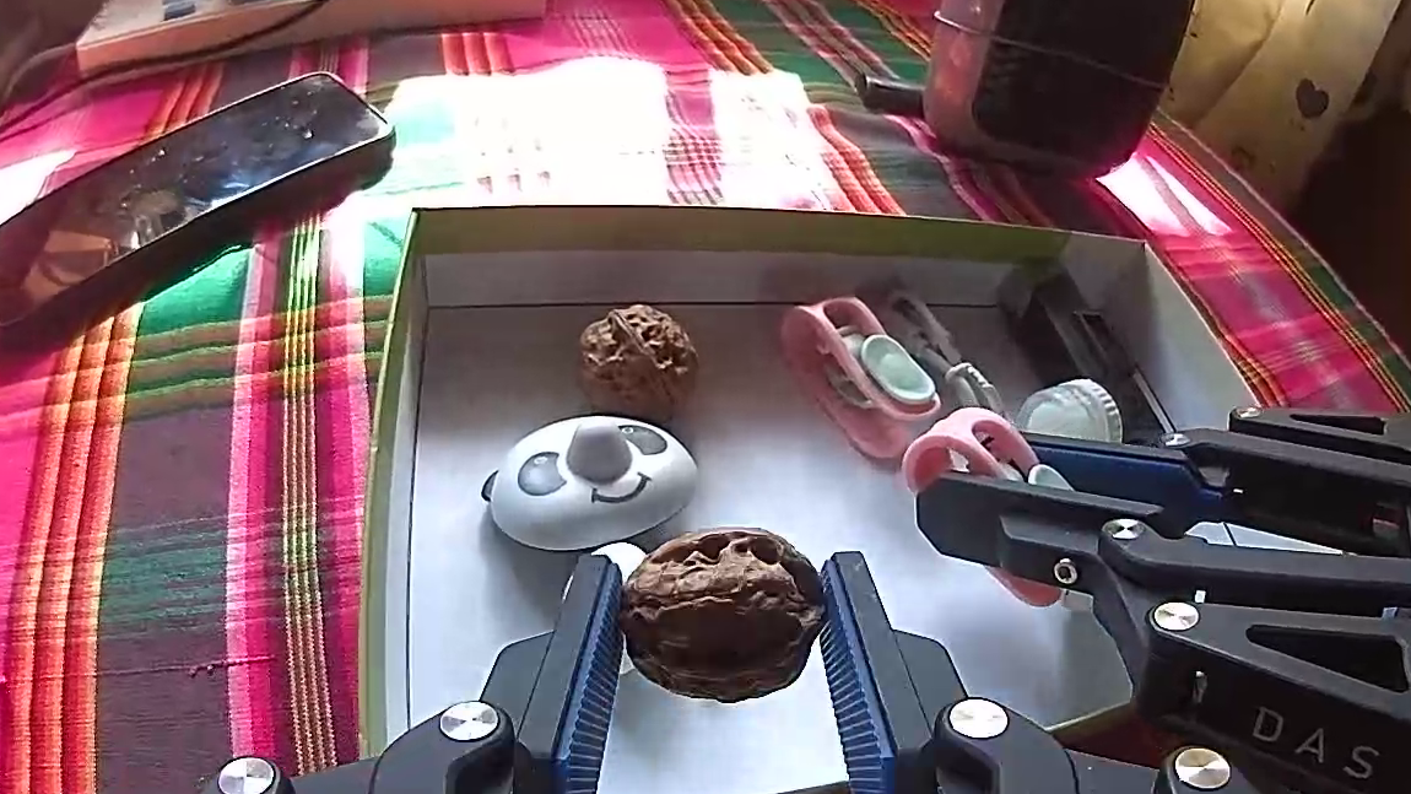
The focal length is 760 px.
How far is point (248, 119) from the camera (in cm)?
23.7
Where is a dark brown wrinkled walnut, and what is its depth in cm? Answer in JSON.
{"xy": [720, 610], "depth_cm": 10.4}
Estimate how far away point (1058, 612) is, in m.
0.174
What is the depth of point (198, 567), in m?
0.141
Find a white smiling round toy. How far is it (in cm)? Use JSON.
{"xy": [578, 482], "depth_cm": 15.0}
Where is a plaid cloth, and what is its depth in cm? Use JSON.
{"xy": [80, 577], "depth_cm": 13.0}
